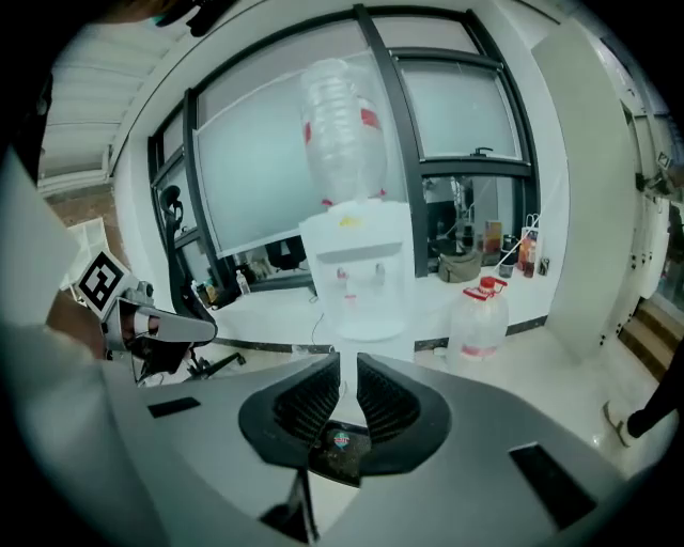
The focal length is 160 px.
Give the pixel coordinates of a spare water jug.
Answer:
[481, 322]

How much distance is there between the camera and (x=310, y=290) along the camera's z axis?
1.079 metres

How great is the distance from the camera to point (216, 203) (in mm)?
1114

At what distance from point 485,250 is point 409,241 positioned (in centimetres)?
121.0

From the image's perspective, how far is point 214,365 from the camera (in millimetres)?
836

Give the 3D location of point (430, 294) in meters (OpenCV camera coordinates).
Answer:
(0.477, 0.114, 0.826)

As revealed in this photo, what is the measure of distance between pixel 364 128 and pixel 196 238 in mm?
1717

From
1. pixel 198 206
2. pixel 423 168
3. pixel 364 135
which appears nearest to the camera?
pixel 364 135

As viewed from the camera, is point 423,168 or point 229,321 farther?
point 229,321

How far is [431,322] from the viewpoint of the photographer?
0.808m

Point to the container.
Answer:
[340, 441]

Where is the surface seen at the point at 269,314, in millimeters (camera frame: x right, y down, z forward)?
(-482, 269, 988)

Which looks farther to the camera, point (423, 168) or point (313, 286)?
point (313, 286)

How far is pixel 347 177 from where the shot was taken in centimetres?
40.6

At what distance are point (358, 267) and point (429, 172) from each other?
2.607ft

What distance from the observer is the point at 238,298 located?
125.3cm

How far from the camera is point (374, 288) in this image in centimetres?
48.3

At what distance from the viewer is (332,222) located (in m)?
0.406

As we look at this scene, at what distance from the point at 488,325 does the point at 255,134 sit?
175.7 centimetres

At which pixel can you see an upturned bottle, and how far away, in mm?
[342, 129], 348 mm
